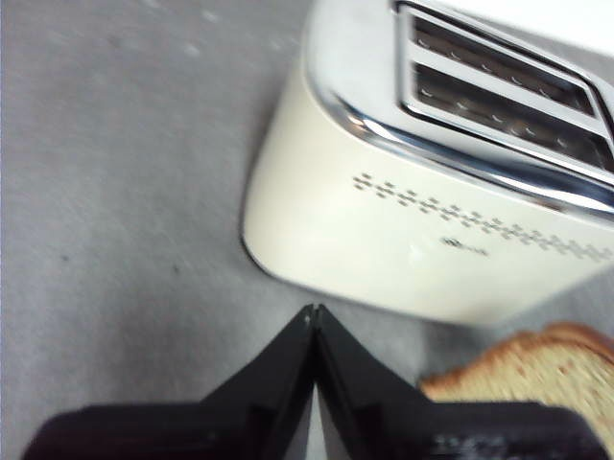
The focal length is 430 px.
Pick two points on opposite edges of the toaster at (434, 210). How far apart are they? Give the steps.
Real span ~ 21.3 cm
Edges: (406, 312), (487, 25)
Span in pixels = sqrt((487 - 406)**2 + (312 - 25)**2) = 298 px
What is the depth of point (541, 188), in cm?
22.1
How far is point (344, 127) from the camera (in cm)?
20.6
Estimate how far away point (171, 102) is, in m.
0.415
